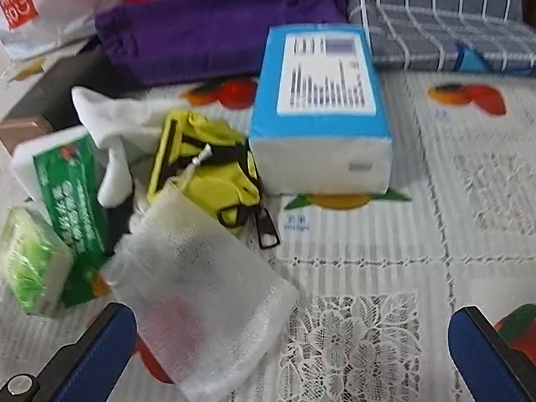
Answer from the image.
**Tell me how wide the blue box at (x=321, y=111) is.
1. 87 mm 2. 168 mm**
1. 87 mm

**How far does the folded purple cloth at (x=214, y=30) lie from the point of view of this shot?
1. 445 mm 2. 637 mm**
1. 445 mm

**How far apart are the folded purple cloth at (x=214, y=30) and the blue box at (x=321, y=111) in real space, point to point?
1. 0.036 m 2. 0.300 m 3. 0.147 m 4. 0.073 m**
2. 0.300 m

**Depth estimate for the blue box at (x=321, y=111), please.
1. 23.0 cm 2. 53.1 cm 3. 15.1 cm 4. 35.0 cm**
1. 23.0 cm

